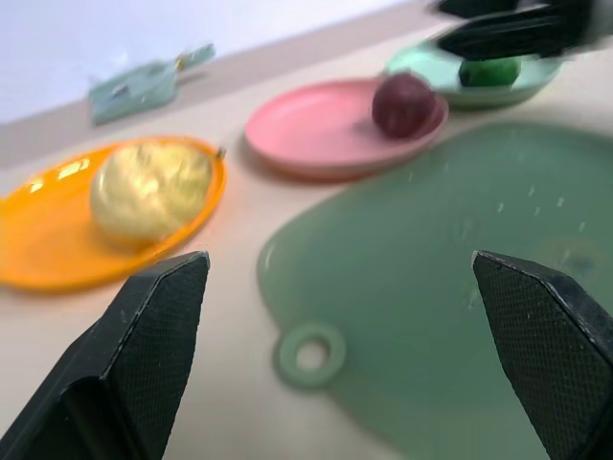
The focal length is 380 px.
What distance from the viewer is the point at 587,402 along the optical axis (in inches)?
2.41

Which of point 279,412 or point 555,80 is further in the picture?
point 555,80

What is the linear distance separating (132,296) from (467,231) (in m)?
0.228

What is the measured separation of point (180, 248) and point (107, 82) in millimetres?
462

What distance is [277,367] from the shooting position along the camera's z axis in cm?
19.5

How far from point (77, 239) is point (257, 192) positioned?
0.150m

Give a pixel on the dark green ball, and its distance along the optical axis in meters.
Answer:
(488, 71), 0.372 meters

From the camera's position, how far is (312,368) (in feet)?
0.626

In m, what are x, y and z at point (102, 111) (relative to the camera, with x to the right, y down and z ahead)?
(-0.289, -0.170, 0.531)

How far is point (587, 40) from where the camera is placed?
0.245 m

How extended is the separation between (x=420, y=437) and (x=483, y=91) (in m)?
0.339

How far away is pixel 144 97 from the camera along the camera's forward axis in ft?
1.726

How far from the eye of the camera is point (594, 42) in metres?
0.245

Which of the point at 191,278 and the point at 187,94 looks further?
the point at 187,94

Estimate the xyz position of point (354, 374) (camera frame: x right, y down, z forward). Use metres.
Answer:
(0.024, 0.070, 0.185)

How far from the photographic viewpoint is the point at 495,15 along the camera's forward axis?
0.275 m

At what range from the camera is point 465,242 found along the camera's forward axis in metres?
0.241

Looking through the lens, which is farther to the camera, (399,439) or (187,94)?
(187,94)
